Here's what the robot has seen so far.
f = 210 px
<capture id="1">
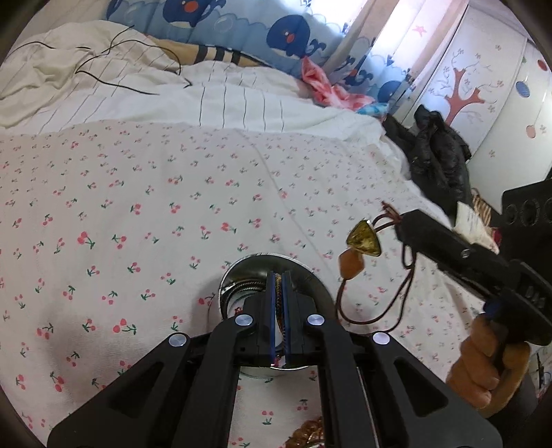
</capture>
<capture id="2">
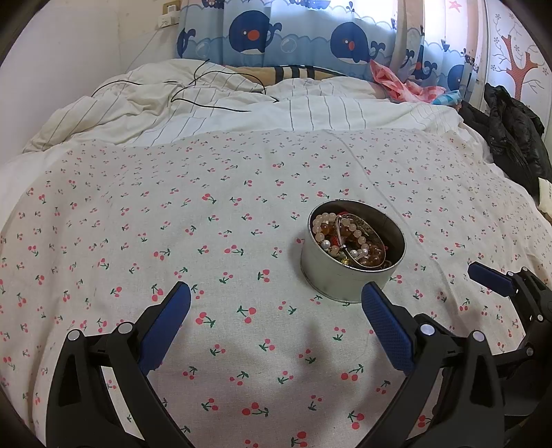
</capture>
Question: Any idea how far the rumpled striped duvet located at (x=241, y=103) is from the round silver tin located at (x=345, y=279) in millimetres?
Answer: 630 mm

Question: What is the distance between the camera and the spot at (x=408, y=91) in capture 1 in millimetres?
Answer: 1049 mm

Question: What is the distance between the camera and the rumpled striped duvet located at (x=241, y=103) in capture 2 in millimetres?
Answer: 592 mm

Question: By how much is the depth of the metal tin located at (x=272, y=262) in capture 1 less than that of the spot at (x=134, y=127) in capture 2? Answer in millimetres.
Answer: 295 mm

